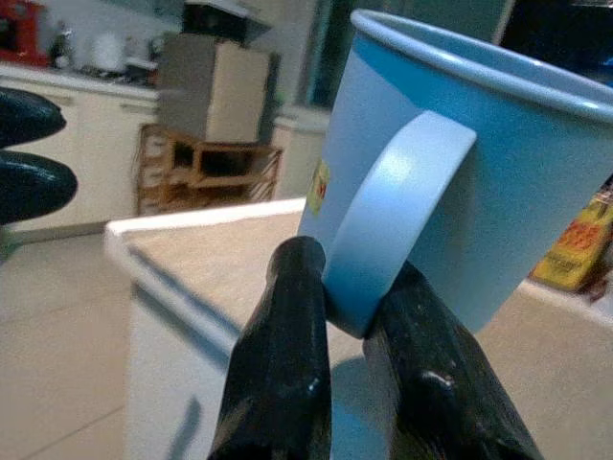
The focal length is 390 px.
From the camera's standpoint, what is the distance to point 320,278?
0.249ft

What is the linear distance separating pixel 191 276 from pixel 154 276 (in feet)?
0.116

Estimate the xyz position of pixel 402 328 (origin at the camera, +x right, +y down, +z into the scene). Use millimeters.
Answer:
(16, 17, 64)

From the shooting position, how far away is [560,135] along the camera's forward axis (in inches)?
3.36

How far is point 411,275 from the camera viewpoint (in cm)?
7.7

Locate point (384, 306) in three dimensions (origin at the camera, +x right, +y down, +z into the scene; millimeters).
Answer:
(14, 15, 70)

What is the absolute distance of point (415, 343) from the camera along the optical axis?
6.2 cm

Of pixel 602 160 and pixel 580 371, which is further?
pixel 580 371

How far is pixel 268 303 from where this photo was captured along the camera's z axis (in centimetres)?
6.8

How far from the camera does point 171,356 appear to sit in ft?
1.143

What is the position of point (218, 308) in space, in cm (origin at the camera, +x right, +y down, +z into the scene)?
(-6.1, 5.8, 27.3)

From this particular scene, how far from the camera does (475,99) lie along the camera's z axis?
0.084 meters

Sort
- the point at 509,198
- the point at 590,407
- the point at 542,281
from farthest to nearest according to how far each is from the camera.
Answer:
1. the point at 542,281
2. the point at 590,407
3. the point at 509,198

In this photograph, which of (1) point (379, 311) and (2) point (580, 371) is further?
(2) point (580, 371)

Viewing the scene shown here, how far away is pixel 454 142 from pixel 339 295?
0.126ft

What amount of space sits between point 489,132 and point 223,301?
23.4cm

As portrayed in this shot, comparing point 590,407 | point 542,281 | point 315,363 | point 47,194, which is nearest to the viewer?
point 315,363

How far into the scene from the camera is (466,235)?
0.103 metres

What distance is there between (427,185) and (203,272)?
0.891 feet

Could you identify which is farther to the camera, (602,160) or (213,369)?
(213,369)

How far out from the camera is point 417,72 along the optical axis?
0.090 meters

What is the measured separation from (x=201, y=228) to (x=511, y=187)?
352 millimetres
